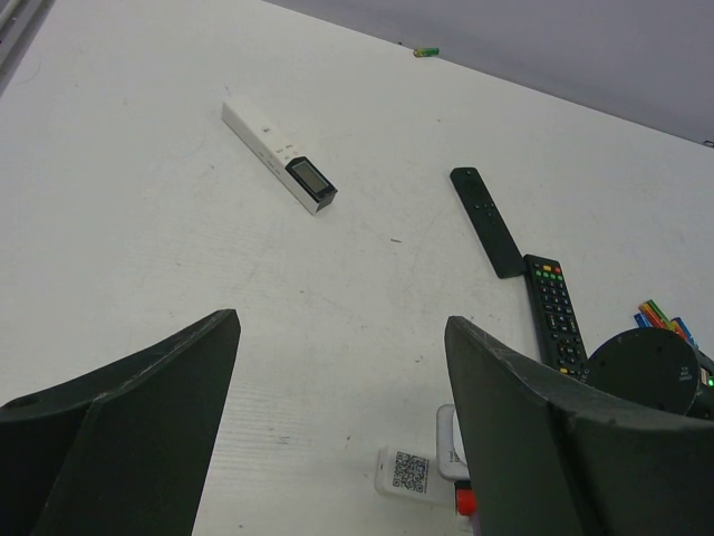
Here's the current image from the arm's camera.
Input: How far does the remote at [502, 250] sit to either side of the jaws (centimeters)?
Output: For the remote at [502, 250]: 16.9 centimeters to the right.
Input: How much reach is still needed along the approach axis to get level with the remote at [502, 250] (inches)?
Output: 10.1 inches or so.
